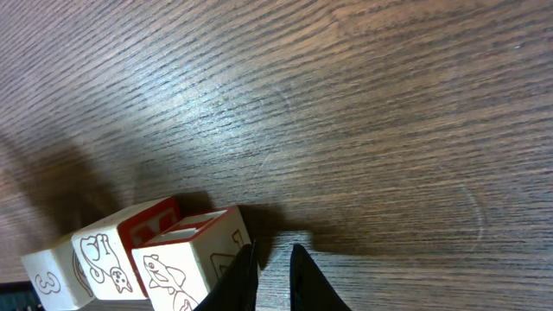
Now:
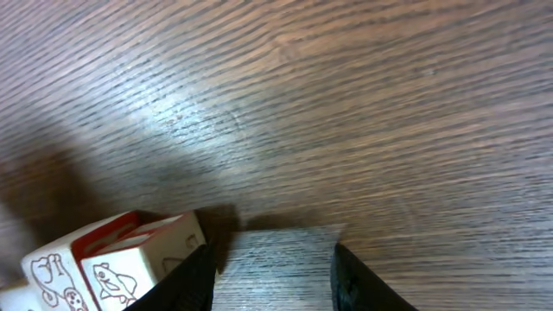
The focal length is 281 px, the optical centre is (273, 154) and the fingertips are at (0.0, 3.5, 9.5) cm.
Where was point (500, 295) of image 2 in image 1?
out of view
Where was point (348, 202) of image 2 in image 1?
[406, 191]
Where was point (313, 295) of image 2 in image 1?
[361, 286]
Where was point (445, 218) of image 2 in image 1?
[520, 213]
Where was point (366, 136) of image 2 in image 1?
[432, 120]
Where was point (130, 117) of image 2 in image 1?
[176, 98]
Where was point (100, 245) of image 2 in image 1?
[145, 230]
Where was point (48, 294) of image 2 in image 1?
[95, 270]
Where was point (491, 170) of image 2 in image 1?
out of view
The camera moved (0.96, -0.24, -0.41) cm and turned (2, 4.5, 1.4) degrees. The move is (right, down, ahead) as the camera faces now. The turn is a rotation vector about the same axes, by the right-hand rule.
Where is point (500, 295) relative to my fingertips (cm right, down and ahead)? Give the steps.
Match in image 1: out of view, so can't triangulate
Depth by eye ≈ 8.5 cm
Right of the camera = (x − centre x) × depth ÷ focal length = (500 − 273) × 8.5 ÷ 281 = 6.9 cm
Down from the camera = (y − centre y) × depth ÷ focal length = (295 − 154) × 8.5 ÷ 281 = 4.3 cm
From the fingertips = (right, down, depth) − fingertips = (6.9, 4.3, 8.5) − (0.0, 3.5, 9.5) = (6.9, 0.8, -1.0) cm
Between the fingers? no
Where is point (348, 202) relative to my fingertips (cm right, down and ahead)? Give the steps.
Match in image 1: (406, 191)
Lens distortion: small
Corrected for the turn = (406, 191) rotated by (-2, -4.5, -1.4) degrees = (381, 197)
Parallax in x = 381 − 348 = 33 px
Pixels from centre = 381 − 273 = 108 px
Depth = (focal length × move right − pixels from centre × move ahead) ÷ parallax = (281 × 0.96 − 108 × (-0.41)) ÷ 33 = (269.76 − (-44.28)) ÷ 33 = 314.04 ÷ 33 = 9.5 cm
Right of the camera = (x − centre x) × depth ÷ focal length = (348 − 273) × 9.5 ÷ 281 = 2.5 cm
Down from the camera = (y − centre y) × depth ÷ focal length = (202 − 154) × 9.5 ÷ 281 = 1.6 cm
From the fingertips = (right, down, depth) − fingertips = (2.5, 1.6, 9.5) − (0.0, 3.5, 9.5) = (2.5, -1.9, 0.0) cm
Between the fingers? maybe
